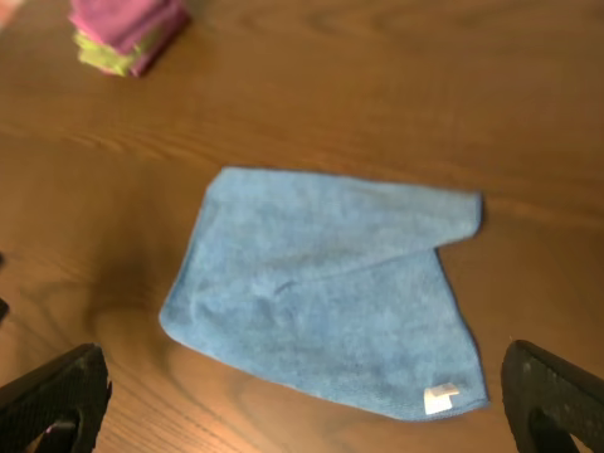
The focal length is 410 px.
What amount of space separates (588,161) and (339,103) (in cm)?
25.9

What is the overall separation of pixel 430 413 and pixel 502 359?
0.239 ft

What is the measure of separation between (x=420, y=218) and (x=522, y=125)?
14.0 cm

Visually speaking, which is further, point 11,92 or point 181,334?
point 11,92

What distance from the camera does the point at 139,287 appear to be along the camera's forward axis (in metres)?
0.47

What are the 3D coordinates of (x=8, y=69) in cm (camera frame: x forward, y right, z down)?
(75.5, -55.4, -29.5)

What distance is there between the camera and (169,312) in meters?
0.44

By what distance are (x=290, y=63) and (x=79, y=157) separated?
334 mm

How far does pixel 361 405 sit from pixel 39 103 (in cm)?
69.4

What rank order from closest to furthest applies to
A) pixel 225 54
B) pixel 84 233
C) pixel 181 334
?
pixel 181 334 < pixel 84 233 < pixel 225 54

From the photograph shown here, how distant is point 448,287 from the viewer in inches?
14.36

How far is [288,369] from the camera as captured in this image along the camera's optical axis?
1.225 feet

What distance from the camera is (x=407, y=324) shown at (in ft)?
1.19

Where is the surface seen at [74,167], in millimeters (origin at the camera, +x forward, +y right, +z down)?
(584, -328, -85)

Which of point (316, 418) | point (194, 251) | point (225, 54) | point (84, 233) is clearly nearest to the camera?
point (316, 418)

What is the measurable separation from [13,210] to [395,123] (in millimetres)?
552

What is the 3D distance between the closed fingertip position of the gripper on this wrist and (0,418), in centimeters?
5.6

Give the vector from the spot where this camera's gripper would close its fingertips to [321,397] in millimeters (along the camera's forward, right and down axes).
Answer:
(262, 18, 115)

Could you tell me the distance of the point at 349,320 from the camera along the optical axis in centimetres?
37.9

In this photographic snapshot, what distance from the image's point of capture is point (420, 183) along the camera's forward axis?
412 mm

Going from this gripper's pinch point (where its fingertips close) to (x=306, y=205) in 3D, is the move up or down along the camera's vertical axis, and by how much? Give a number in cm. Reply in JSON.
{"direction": "up", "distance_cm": 5.7}

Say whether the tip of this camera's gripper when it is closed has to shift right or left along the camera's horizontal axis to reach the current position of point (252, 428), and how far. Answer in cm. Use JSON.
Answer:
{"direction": "left", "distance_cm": 4.4}

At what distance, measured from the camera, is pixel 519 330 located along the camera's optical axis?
336 millimetres

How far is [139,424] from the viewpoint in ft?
1.32

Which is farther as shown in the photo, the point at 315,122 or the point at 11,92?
the point at 11,92

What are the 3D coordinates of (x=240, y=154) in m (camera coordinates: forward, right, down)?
(0.499, -0.075, -0.089)

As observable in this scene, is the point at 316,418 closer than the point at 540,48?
Yes
